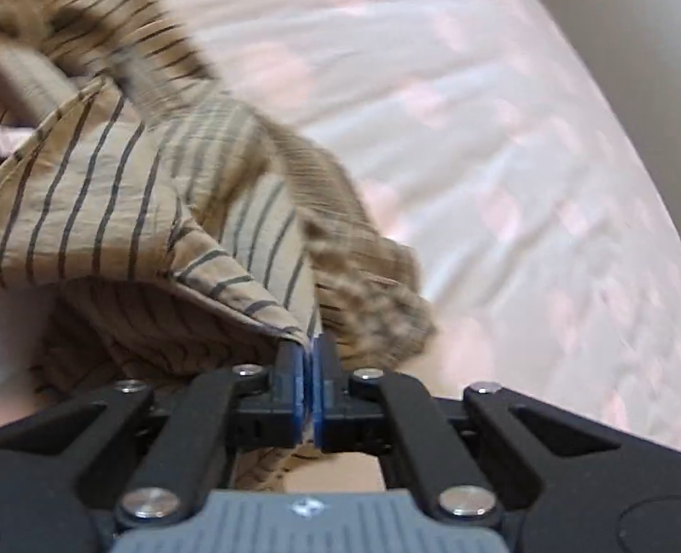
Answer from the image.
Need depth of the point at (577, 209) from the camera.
The point at (577, 209) sits about 720 mm away.
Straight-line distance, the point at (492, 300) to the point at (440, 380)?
About 118 mm.
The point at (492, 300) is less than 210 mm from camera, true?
No
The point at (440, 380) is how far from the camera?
About 445 mm from the camera.
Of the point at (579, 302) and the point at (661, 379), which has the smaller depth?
The point at (579, 302) is in front.
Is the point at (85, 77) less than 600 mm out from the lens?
Yes
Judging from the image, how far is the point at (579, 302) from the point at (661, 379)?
Best guess: 278 mm.
